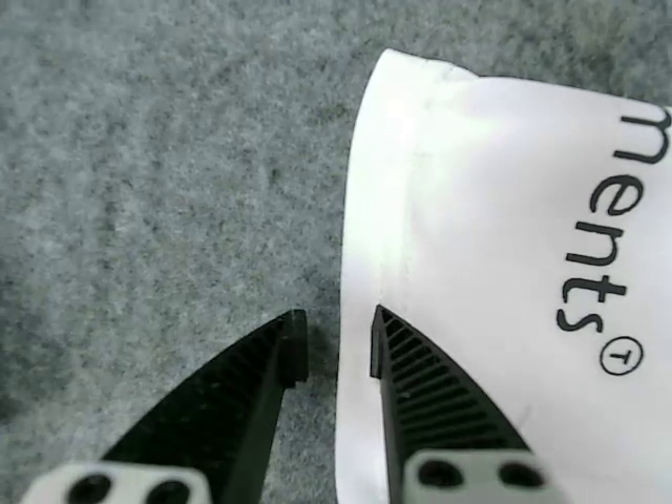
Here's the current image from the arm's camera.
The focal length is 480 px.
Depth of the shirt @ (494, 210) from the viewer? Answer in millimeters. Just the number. 125
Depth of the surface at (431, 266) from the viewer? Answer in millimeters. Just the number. 128
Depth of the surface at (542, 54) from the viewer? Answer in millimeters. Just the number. 128
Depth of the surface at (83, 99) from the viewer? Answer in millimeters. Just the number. 130
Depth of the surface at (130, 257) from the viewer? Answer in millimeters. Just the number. 133
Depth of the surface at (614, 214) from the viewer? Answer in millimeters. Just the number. 124
